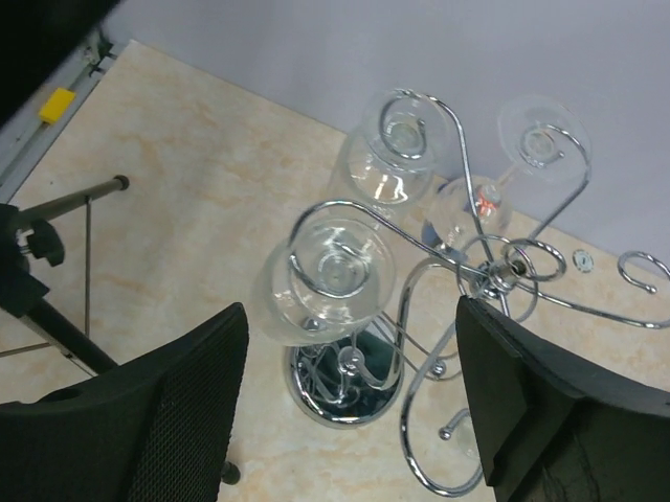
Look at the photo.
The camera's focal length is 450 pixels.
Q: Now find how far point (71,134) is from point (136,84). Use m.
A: The actual distance between point (136,84) and point (71,134) is close to 0.111 m.
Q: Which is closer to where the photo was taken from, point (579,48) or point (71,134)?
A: Between point (579,48) and point (71,134), the one that comes first in depth is point (579,48).
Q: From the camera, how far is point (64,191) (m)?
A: Point (64,191) appears at a camera distance of 0.536 m.
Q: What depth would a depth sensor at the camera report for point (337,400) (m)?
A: From the viewpoint of this photo, point (337,400) is 0.515 m away.
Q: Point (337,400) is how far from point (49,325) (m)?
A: A straight line from point (49,325) to point (337,400) would be 0.325 m long.
